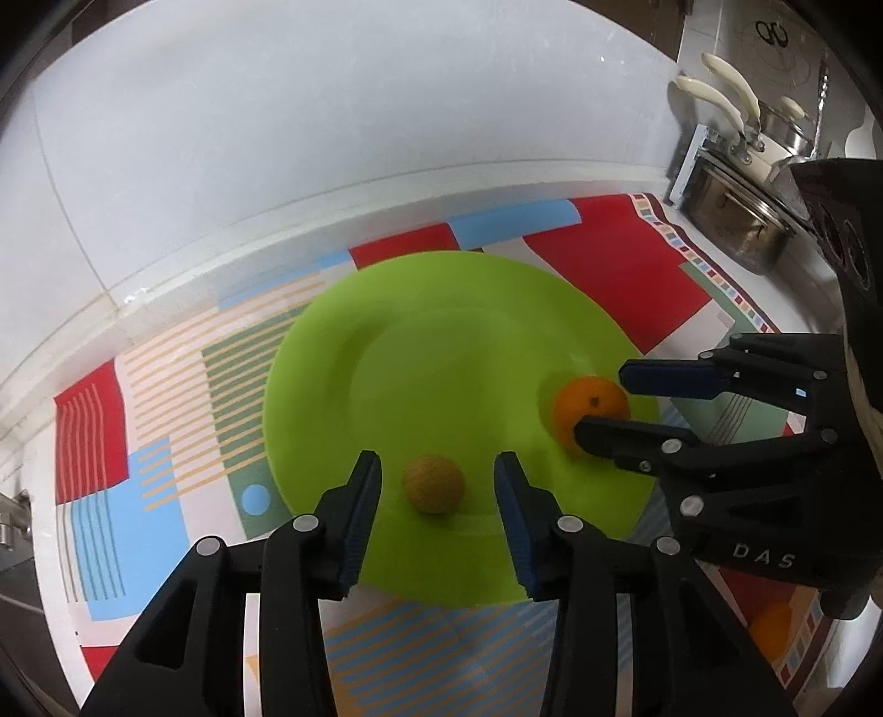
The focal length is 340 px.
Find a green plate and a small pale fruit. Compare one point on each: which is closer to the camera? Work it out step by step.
Green plate: pixel (448, 354), depth: about 19.9 cm
Small pale fruit: pixel (434, 483), depth: about 13.5 cm
Comparison: 13.5 < 19.9
Answer: small pale fruit
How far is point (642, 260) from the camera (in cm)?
28.8
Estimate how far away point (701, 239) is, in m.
0.364
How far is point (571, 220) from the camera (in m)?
0.302
